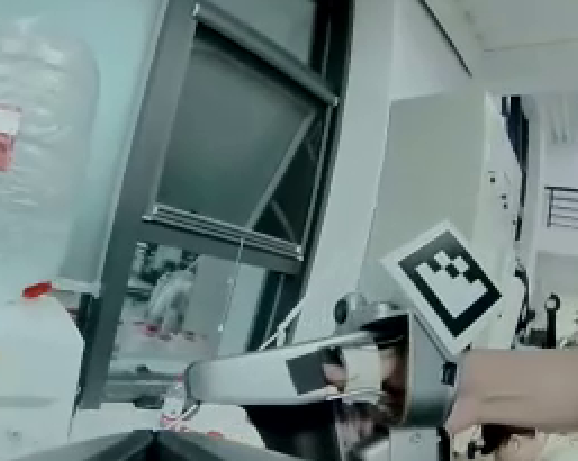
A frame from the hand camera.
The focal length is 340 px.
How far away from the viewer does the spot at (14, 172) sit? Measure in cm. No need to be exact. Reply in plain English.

I'd estimate 36 cm.

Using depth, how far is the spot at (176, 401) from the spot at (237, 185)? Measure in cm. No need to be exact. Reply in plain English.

They're about 95 cm apart.

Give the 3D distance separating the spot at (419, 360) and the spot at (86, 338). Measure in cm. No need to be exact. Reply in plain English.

It's about 108 cm.

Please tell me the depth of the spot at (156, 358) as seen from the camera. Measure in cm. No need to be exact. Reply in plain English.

159 cm, roughly.

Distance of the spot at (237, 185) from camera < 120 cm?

no

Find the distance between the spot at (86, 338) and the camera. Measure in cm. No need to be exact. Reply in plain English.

Close to 93 cm.

